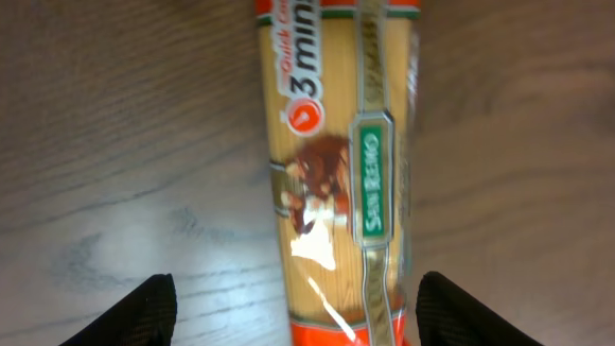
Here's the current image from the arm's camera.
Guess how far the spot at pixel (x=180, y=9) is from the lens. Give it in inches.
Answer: About 7.3 inches.
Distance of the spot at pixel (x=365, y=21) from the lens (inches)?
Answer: About 6.6 inches.
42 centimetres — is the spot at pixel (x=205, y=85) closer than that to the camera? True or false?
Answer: True.
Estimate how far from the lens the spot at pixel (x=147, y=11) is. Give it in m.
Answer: About 0.182 metres.
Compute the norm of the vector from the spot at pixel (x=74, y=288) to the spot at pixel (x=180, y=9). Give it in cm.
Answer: About 18.4 centimetres.
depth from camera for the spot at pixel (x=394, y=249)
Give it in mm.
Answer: About 212 millimetres.
